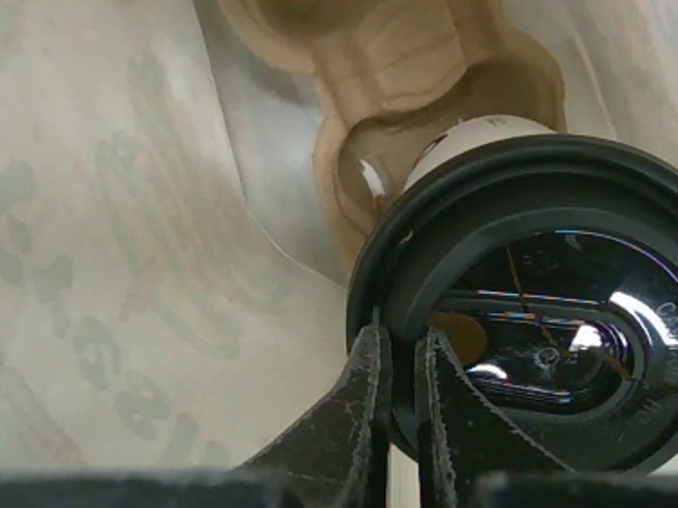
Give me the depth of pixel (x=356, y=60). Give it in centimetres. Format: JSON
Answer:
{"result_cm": 28.0}
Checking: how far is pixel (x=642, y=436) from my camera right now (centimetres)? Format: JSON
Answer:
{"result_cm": 14.9}
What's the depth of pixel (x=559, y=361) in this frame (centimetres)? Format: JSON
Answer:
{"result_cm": 14.9}
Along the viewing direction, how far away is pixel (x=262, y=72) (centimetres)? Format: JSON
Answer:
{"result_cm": 28.0}
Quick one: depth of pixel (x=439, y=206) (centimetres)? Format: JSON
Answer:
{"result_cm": 14.8}
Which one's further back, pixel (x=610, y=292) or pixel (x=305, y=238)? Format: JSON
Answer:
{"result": "pixel (x=305, y=238)"}
